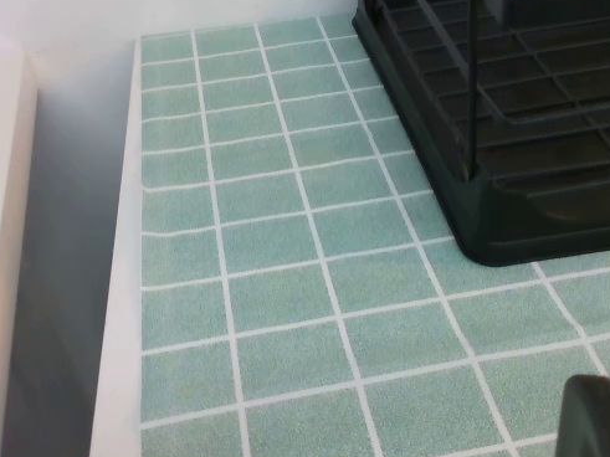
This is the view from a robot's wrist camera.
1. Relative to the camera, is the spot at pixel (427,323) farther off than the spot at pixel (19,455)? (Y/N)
N
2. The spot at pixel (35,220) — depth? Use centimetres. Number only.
68.6
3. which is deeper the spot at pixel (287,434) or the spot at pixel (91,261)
spot at pixel (91,261)
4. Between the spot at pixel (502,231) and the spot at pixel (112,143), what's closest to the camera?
spot at pixel (502,231)
